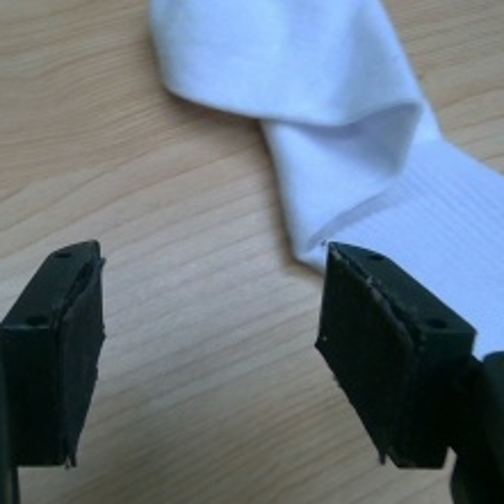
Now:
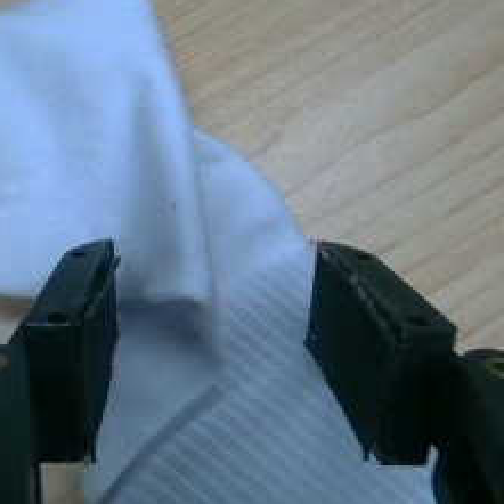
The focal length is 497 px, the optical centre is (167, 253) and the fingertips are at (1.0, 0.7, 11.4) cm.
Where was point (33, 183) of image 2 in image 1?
[274, 46]
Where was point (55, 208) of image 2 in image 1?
[288, 64]
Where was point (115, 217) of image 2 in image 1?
[332, 75]
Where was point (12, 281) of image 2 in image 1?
[250, 105]
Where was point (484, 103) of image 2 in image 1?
out of view
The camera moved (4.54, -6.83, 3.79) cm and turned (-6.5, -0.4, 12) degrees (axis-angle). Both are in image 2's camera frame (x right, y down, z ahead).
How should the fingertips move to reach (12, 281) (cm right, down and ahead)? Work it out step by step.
Same point in image 1: (250, 105)
Lens distortion: small
Without the rotation = (250, 105) rotated by (6.5, 0.4, -12) degrees = (217, 26)
Disparity in y = 26 - 281 = -255 px
Pixels from centre = 26 - 253 = -227 px
Depth = (focal length * move down - pixels from centre * move ahead) / disparity = (497 * (-6.83) - (-227) * 3.79) / (-255) = (-3394.51 - (-860.33)) / (-255) = -2534.18 / (-255) = 9.9 cm
Right of the camera = (x - centre x) * depth / focal length = (12 - 167) * 9.9 / 497 = -3.1 cm
Down from the camera = (y - centre y) * depth / focal length = (281 - 253) * 9.9 / 497 = 0.6 cm
Offset = (right, down, depth) - fingertips = (-3.1, 0.6, 9.9) - (1.0, 0.7, 11.4) = (-4.1, -0.1, -1.5) cm
Would the fingertips close on that exact spot? maybe
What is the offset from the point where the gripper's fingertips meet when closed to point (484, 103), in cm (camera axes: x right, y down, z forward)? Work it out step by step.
Same point in image 1: out of view, so can't triangulate
Depth: about 14.0 cm
Right of the camera = (x - centre x) * depth / focal length = (484 - 167) * 14.0 / 497 = 8.9 cm
Down from the camera = (y - centre y) * depth / focal length = (103 - 253) * 14.0 / 497 = -4.2 cm
Offset = (right, down, depth) - fingertips = (8.9, -4.2, 14.0) - (1.0, 0.7, 11.4) = (7.9, -4.9, 2.6) cm
Would the fingertips close on that exact spot? no
